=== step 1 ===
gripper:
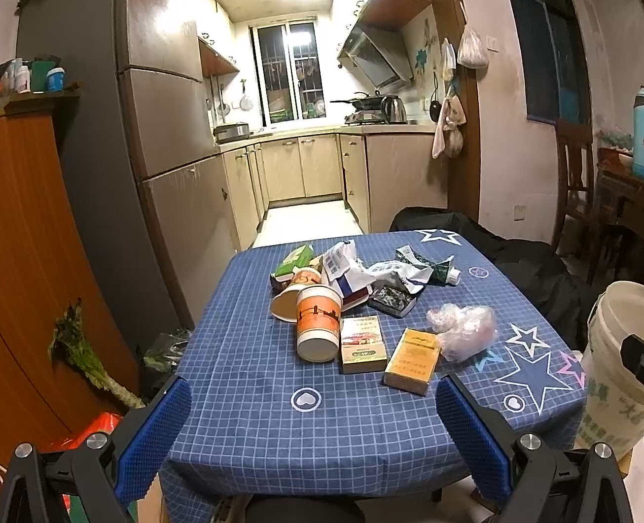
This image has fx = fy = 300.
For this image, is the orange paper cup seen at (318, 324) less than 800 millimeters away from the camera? Yes
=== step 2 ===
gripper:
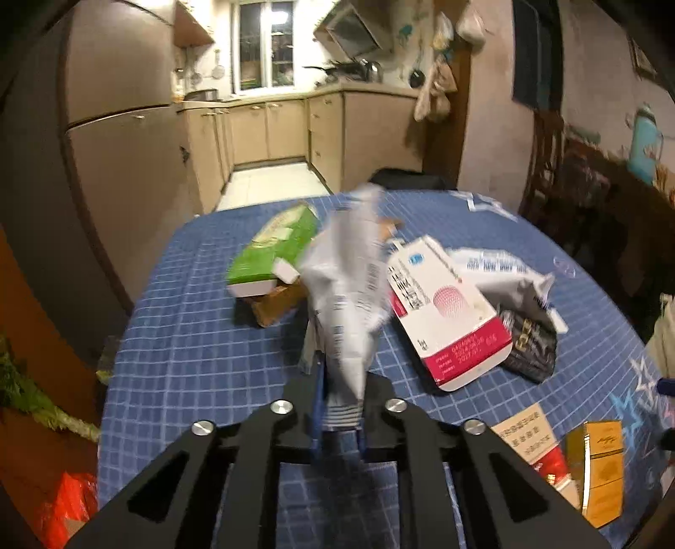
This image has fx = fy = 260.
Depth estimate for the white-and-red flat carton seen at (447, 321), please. 161 millimeters
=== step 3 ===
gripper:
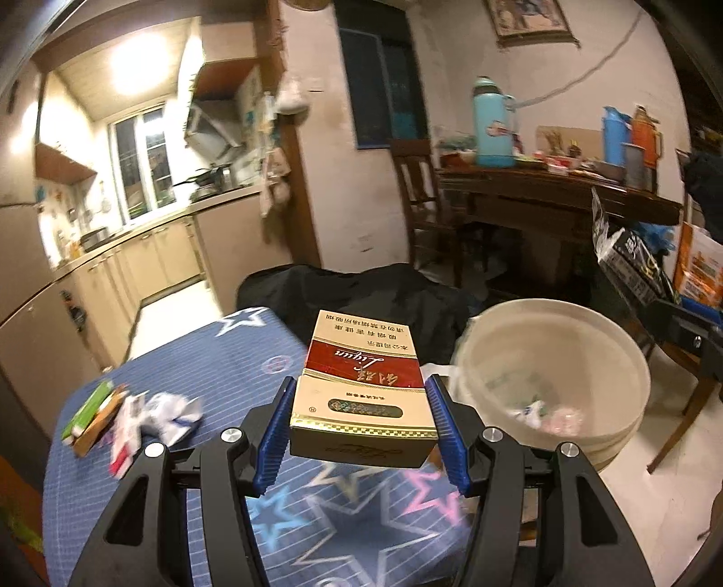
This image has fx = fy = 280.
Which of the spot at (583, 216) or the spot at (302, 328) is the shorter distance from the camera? The spot at (583, 216)
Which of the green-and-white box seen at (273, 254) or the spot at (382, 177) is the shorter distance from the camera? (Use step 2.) The green-and-white box seen at (273, 254)
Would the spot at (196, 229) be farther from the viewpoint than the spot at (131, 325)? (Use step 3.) No
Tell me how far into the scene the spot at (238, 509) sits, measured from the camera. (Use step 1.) 574 millimeters
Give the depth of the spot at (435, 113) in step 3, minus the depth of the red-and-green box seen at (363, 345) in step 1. 1339 millimeters
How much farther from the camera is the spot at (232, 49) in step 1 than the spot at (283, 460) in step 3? 2378 millimeters
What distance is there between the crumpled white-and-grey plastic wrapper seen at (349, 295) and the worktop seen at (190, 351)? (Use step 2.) 138 millimeters
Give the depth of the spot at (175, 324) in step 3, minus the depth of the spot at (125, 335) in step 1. 872 millimeters
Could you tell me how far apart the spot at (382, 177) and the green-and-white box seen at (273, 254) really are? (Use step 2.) 1146 millimeters
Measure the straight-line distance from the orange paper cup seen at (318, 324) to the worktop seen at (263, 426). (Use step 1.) 143 millimeters
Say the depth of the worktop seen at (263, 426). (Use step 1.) 298 millimeters
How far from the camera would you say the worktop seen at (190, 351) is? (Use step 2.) 171 millimeters
